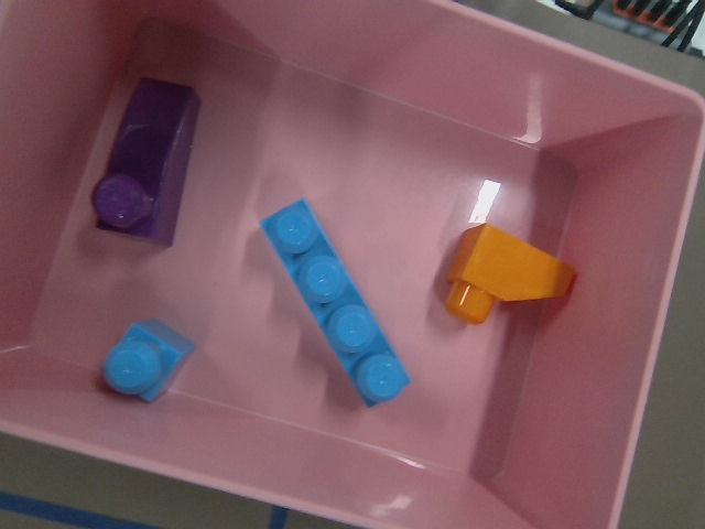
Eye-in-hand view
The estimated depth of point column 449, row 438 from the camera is 33 centimeters.
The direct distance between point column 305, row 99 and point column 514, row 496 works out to 27 centimeters.
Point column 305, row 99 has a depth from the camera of 33 centimeters.
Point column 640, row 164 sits 29 centimeters from the camera.
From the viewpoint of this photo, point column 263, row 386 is 32 centimeters away.
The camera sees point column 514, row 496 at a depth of 30 centimeters.
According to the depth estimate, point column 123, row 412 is 26 centimeters from the camera.
